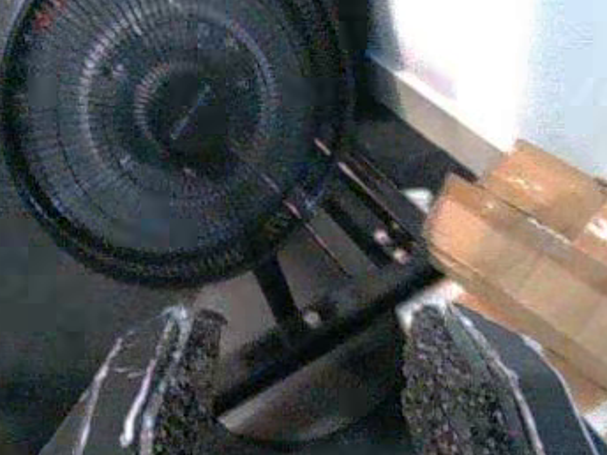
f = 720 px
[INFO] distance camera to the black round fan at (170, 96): 64.2 centimetres
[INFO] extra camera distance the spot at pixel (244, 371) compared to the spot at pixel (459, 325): 74.3 centimetres
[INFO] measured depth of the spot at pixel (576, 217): 79.1 centimetres
